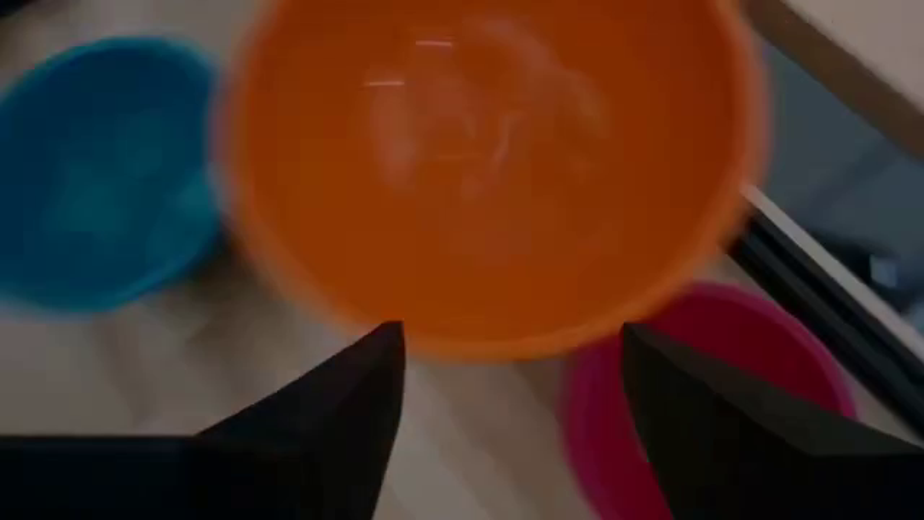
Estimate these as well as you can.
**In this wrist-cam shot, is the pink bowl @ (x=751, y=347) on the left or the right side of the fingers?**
Right

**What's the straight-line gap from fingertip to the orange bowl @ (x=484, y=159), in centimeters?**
16.5 cm

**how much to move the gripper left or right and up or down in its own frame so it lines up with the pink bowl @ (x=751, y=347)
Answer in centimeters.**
Right: 12.2 cm, down: 5.6 cm

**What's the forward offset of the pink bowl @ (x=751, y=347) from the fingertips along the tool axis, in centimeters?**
9.1 cm

